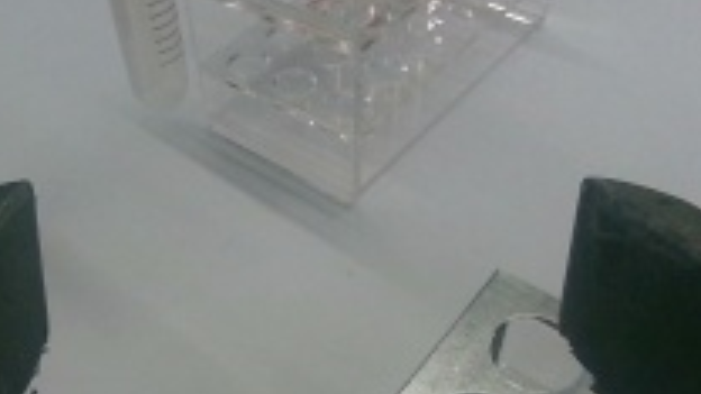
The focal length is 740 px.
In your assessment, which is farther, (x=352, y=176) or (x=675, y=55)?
(x=675, y=55)

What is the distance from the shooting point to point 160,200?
0.935ft

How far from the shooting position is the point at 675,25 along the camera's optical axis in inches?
14.65

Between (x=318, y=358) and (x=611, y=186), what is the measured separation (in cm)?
15.2

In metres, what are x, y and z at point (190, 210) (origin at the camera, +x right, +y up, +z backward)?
(-0.063, -0.005, -0.281)

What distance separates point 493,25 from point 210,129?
0.143 m

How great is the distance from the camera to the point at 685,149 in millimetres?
309

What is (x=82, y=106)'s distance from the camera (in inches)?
12.89

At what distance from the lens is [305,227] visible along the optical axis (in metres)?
0.276

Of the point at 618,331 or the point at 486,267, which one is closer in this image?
the point at 618,331

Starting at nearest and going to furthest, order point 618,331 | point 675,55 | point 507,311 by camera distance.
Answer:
point 618,331, point 507,311, point 675,55

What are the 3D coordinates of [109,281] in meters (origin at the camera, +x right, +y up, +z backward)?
(-0.087, -0.030, -0.255)

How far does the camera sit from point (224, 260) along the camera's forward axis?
0.263 meters

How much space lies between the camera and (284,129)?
0.935 feet

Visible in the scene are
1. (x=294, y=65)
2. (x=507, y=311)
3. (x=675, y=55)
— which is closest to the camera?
(x=507, y=311)

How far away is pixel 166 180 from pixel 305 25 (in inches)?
3.54

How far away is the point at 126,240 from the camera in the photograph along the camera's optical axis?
0.884 feet

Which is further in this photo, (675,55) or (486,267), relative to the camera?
(675,55)

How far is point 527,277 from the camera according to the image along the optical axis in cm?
26.2

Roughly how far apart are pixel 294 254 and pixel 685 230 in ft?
0.613

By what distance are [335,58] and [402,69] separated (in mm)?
48

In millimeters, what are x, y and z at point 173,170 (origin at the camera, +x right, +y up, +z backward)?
(-74, 11, -298)
